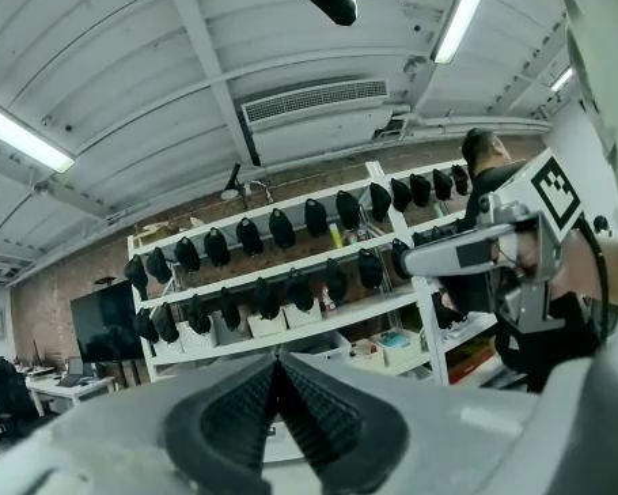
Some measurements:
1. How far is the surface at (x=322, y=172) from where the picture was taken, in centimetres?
About 214.8 cm
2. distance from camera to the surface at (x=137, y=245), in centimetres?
About 128.6 cm
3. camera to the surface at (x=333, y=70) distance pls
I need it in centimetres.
About 145.0 cm
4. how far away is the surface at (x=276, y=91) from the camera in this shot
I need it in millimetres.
About 1502 mm
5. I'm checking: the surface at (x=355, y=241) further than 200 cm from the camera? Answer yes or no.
No
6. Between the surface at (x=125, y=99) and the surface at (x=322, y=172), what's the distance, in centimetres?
About 191.4 cm
